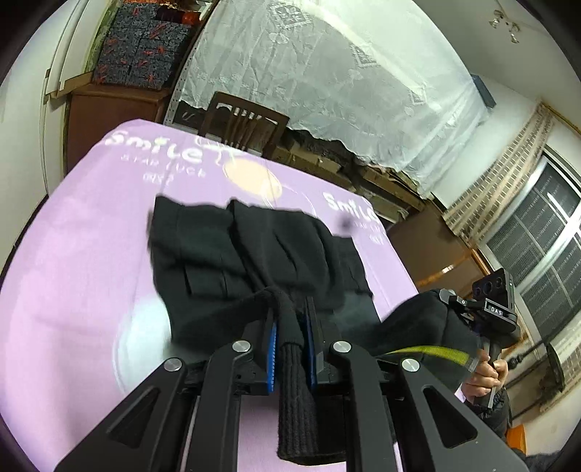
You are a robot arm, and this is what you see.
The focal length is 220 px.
Q: Who's closer to the camera, pixel column 120, row 206 or pixel column 360, row 230?
A: Pixel column 120, row 206.
Q: Hey, which is nearer the camera, pixel column 388, row 365 or pixel column 306, row 252?
A: Pixel column 388, row 365.
Q: Of the two, pixel column 397, row 281 and pixel column 376, row 126, which is closest to the camera?
A: Pixel column 397, row 281.
